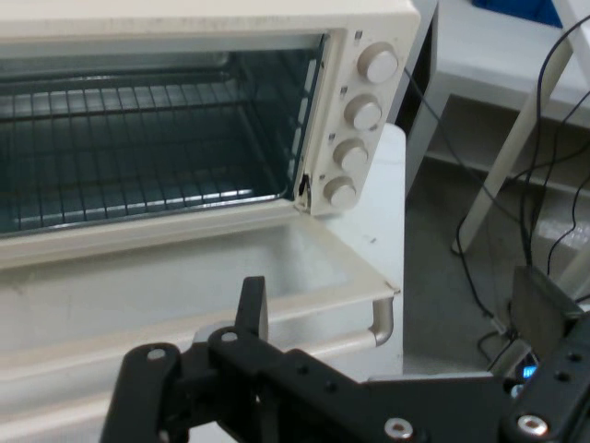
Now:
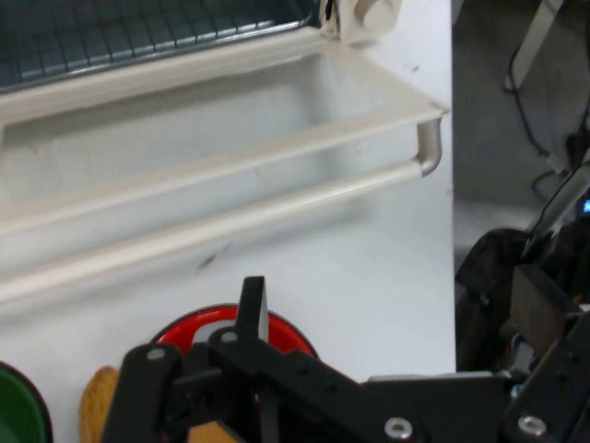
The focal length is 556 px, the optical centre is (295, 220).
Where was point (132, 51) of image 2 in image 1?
[125, 207]
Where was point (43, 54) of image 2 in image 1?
[44, 205]
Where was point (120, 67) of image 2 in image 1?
[113, 223]
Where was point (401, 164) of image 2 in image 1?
[358, 334]
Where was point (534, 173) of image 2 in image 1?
[479, 333]
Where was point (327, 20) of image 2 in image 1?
[300, 195]
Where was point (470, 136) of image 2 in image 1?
[421, 292]
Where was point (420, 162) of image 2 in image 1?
[375, 333]
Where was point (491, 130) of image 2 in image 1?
[441, 289]
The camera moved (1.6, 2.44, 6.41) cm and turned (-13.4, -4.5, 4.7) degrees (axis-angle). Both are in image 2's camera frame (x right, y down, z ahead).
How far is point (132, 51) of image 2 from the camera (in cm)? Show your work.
In image 1: (125, 207)
Lens distortion: small
Without the rotation = (125, 207) rotated by (13.4, 4.5, -4.7) degrees = (162, 88)
Disparity in y = 88 - 51 = 37 px
Pixels from centre = 88 - 220 = -132 px
Depth = (focal length × move down - pixels from centre × move ahead) / disparity = (556 × 2.44 - (-132) × 6.41) / 37 = (1356.64 - (-846.12)) / 37 = 2202.76 / 37 = 59.5 cm
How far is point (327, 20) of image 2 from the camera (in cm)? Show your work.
In image 1: (300, 195)
Lens distortion: small
Without the rotation = (300, 195) rotated by (13.4, 4.5, -4.7) degrees = (337, 58)
Disparity in y = 58 - 20 = 38 px
Pixels from centre = 58 - 220 = -162 px
Depth = (focal length × move down - pixels from centre × move ahead) / disparity = (556 × 2.44 - (-162) × 6.41) / 38 = (1356.64 - (-1038.42)) / 38 = 2395.06 / 38 = 63.0 cm
